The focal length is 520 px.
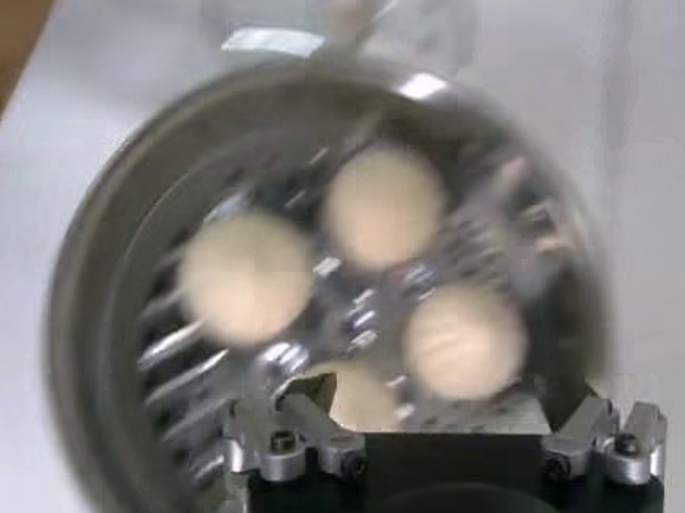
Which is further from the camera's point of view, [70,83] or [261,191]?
[70,83]

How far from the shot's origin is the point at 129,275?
32.1 cm

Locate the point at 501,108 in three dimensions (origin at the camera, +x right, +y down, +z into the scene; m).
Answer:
(0.185, -0.172, 0.587)

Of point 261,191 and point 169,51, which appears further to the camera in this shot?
point 169,51

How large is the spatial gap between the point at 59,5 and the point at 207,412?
431 millimetres

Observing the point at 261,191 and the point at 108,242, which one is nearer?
the point at 108,242

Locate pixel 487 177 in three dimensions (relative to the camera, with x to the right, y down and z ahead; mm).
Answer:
(96, -53, 336)

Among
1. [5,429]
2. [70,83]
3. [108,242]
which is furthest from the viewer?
[70,83]

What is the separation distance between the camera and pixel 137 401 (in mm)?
316

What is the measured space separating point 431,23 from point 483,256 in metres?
0.37

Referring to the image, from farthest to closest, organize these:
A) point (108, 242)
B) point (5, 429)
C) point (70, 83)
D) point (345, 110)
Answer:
point (70, 83) > point (5, 429) > point (345, 110) > point (108, 242)

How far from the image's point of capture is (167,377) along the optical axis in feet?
1.07

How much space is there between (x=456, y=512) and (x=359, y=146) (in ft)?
0.91

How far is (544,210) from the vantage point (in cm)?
31.5

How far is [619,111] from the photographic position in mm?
602

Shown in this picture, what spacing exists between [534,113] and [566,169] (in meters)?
0.08

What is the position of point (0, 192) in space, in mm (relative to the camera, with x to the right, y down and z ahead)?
(-282, -53, 475)

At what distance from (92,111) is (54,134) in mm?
37

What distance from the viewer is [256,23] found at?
556 millimetres

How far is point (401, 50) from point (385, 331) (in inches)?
14.42

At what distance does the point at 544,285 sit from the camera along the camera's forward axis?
1.046 ft

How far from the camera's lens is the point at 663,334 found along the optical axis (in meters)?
0.47

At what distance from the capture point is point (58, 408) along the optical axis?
0.25m
